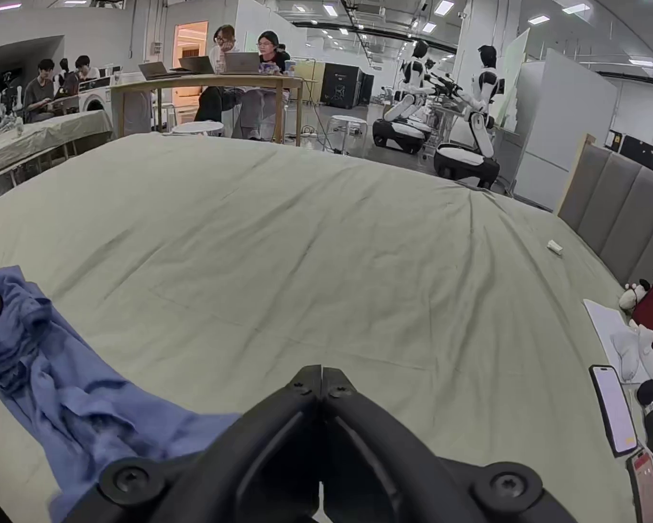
So is the spot at x=384, y=13 further from the camera than 1000 cm, would you say? Answer: No
is the camera less than 400 cm away from the spot at x=481, y=122 Answer: Yes
Estimate depth: the spot at x=507, y=220. Give it in cm. Round it. Leave out the unit. Answer: 68
How far does the spot at x=544, y=146 lie from the point of view of this shot (cm)? Round it. Leave out the unit. Answer: 211
Could you estimate how far the spot at x=436, y=218 is from the camera (cm)? Round it. Leave out the unit. Answer: 61
Is the spot at x=233, y=332 less than 50 cm from the camera? Answer: Yes
